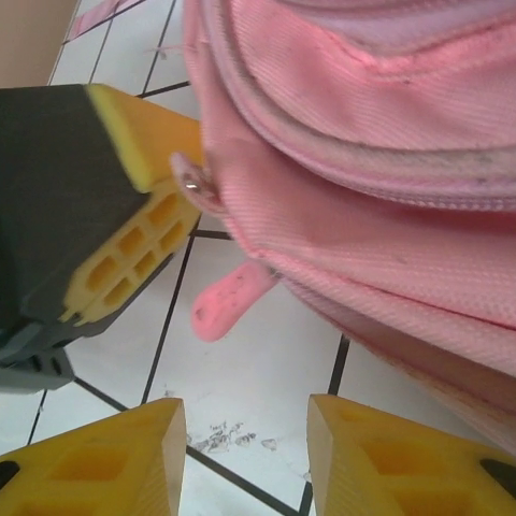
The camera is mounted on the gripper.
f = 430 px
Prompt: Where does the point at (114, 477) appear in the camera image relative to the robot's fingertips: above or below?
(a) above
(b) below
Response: (b)

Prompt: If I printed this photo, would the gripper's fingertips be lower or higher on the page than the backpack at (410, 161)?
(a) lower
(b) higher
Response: (a)

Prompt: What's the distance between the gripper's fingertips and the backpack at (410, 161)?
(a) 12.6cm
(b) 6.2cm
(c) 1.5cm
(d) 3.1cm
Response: (b)

